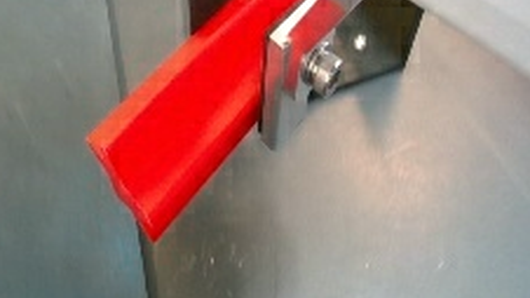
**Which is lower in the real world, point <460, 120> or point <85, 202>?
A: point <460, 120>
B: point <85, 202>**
A

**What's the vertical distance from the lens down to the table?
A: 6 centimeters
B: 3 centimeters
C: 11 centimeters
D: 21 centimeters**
D

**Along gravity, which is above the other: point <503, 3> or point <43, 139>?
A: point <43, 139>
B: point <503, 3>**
B

